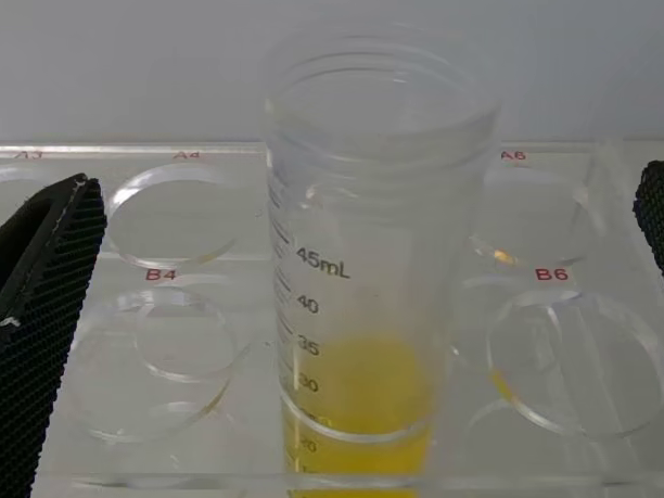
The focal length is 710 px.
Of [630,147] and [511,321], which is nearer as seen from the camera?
[511,321]

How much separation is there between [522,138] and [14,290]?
0.23 m

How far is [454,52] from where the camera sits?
25.6 cm

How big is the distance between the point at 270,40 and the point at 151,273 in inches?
3.70

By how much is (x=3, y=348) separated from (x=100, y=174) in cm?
18.7

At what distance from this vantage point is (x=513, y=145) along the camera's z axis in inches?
11.09

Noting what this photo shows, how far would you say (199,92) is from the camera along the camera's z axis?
10.39 inches

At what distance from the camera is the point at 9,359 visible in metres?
0.09

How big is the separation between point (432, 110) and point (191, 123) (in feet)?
0.31

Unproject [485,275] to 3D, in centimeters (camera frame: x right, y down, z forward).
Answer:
(4.9, 0.8, 23.1)

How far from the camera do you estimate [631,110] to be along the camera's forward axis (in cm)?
27.6

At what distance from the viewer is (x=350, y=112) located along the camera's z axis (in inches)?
10.72

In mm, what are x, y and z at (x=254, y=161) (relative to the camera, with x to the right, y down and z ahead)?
(-30, -34, 271)

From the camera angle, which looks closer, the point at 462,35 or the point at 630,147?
the point at 462,35

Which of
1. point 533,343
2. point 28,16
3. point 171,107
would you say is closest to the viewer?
point 533,343

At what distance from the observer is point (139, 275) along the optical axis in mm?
218

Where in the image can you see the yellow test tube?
(366, 362)

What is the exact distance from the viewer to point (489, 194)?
259mm
